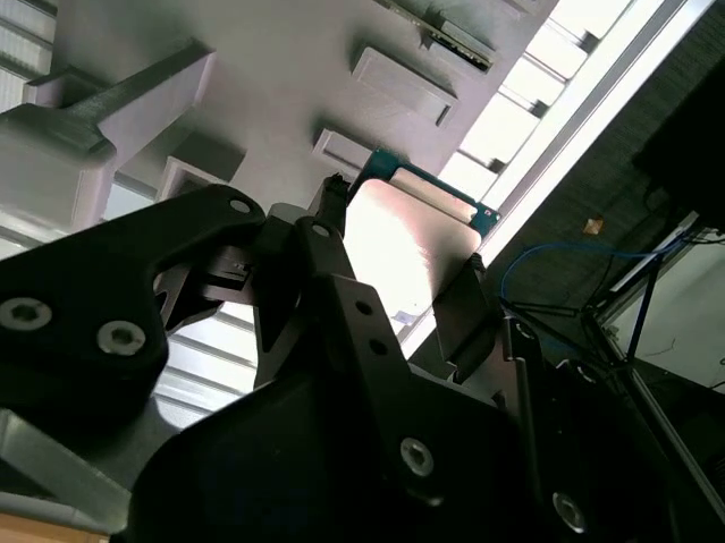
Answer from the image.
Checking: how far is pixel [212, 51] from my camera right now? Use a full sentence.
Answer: The camera is separated from pixel [212, 51] by 231 mm.
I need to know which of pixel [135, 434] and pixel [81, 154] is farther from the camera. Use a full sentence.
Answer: Seen from the camera, of pixel [135, 434] and pixel [81, 154] the further one is pixel [81, 154].
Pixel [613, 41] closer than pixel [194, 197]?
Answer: no
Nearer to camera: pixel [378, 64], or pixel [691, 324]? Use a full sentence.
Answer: Of pixel [378, 64] and pixel [691, 324], the camera is closer to pixel [378, 64].
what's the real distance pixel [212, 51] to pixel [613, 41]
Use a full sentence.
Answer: A straight line from pixel [212, 51] to pixel [613, 41] would be 212 mm long.
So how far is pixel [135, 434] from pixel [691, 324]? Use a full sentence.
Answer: The distance of pixel [135, 434] from pixel [691, 324] is about 1581 mm.
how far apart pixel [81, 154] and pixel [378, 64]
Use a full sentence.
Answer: Pixel [81, 154] and pixel [378, 64] sit about 152 mm from each other.
